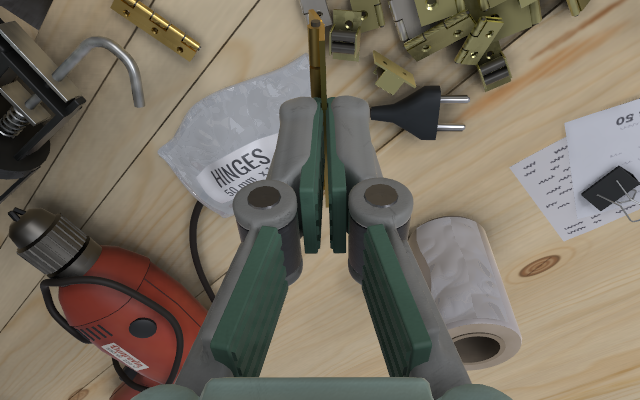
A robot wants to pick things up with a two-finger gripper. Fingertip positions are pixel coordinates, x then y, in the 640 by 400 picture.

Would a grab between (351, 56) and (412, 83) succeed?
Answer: No

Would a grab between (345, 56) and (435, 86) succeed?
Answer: No

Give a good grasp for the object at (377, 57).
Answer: [[371, 95], [406, 49]]

